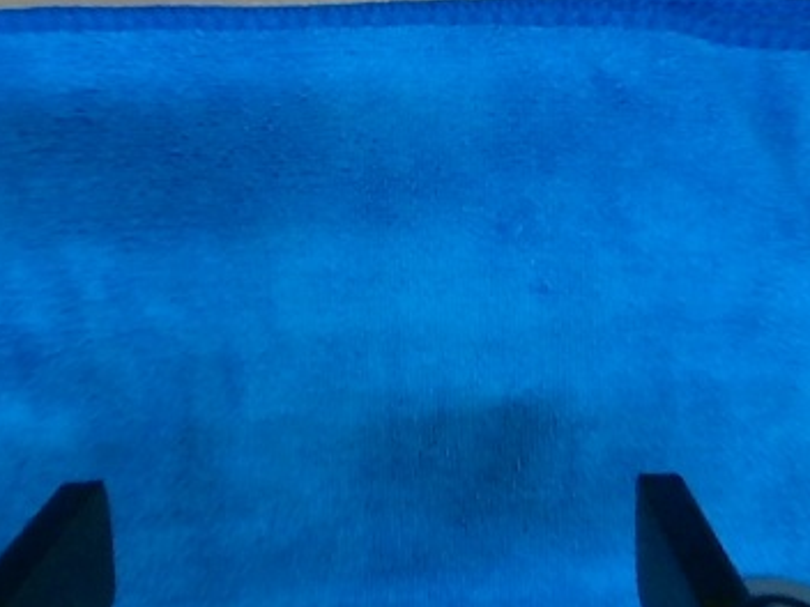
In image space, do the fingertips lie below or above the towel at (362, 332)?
below
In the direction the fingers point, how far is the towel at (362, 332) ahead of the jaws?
2.5 cm
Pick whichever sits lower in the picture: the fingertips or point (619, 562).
point (619, 562)
